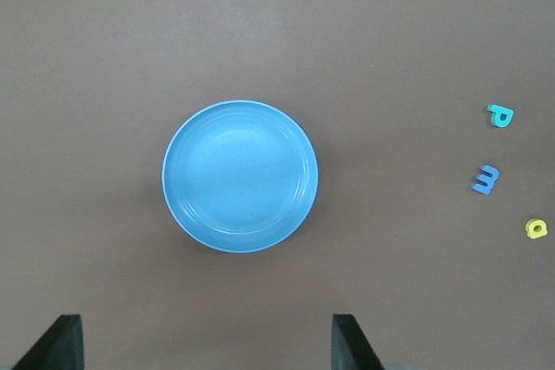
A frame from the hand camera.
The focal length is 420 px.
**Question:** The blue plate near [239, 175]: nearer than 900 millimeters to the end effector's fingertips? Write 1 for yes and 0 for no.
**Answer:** 1

